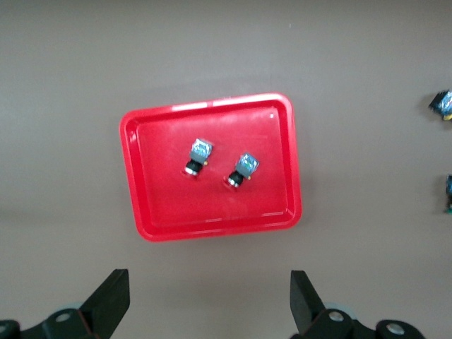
how far r the fingers from the red tray at (212, 215)
Reply in plain English.
From the fingertips, the distance to the red tray at (212, 215) comes to 40.4 centimetres.
